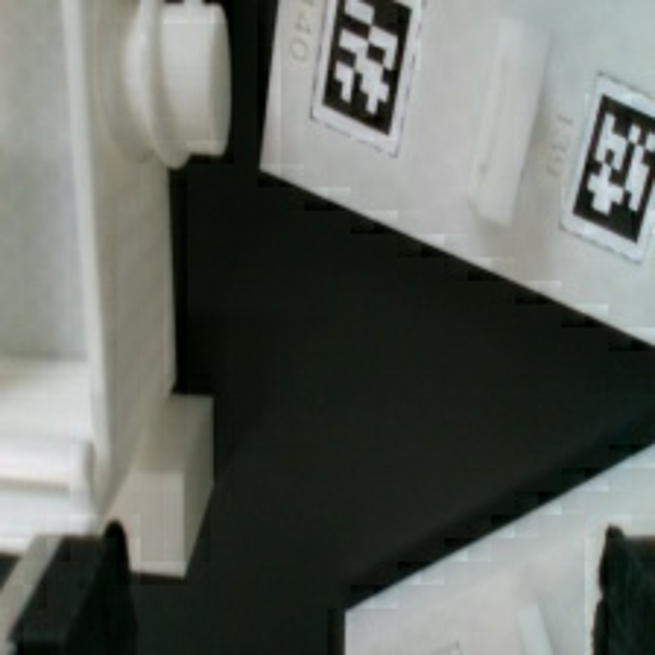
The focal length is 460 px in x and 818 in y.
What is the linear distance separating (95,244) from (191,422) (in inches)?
2.12

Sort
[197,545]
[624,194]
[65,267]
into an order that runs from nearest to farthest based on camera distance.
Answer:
[624,194]
[65,267]
[197,545]

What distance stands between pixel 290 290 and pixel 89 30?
72 mm

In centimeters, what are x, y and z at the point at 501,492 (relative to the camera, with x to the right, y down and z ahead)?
(6.1, 3.4, 16.6)

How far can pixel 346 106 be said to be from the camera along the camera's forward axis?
131 mm

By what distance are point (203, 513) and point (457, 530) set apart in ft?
0.298

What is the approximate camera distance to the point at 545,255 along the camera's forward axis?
0.136 m

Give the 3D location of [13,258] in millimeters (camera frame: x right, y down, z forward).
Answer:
(-106, -12, 153)

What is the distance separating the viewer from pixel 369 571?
6.87 inches

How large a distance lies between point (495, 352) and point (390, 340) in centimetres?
3.5

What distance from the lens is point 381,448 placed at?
16.4cm

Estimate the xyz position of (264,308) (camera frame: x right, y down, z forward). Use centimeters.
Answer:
(-2.3, -0.3, 15.6)

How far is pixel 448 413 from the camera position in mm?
161

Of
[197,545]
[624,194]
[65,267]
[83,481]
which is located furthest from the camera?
[197,545]

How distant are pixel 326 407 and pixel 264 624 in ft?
0.192

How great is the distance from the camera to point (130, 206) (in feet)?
0.406

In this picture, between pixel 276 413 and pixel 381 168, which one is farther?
pixel 276 413

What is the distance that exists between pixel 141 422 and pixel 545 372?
130mm

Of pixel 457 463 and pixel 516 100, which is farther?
pixel 457 463

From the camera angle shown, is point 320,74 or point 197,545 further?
point 197,545

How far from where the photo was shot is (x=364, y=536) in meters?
0.172

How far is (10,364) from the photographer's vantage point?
0.157m

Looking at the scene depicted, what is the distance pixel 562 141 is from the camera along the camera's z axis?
0.425ft
